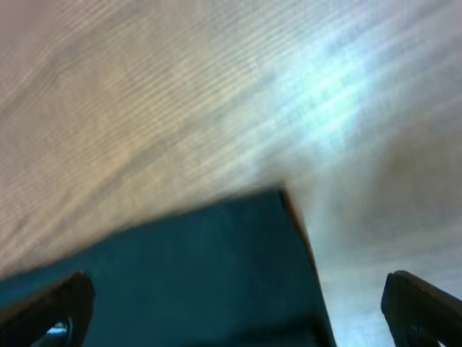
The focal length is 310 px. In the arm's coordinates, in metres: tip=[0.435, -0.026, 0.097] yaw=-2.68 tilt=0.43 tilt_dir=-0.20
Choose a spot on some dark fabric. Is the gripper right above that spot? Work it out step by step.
Dark fabric: at (203, 276)
Going straight down, the gripper lands at: (296, 203)
Gap right in the picture ≈ -0.062 m
Gap up in the picture ≈ -0.058 m
Picture right, in the arm's axes = (cos(yaw), sin(yaw)) = (cos(-2.68), sin(-2.68)) = (-0.895, -0.445)
Picture up, in the arm's axes = (-sin(yaw), cos(yaw)) = (0.445, -0.895)
Move = gap right · picture right + gap up · picture up = -0.062 · (-0.895, -0.445) + (-0.058) · (0.445, -0.895) = (0.030, 0.080) m
Goal = tip + move = (0.435, -0.026) + (0.030, 0.080) = (0.465, 0.054) m
Length of the move = √(0.030² + 0.080²) = 0.085 m
Lined up (within 0.02 m)? 0.085 ≥ 0.02, so no
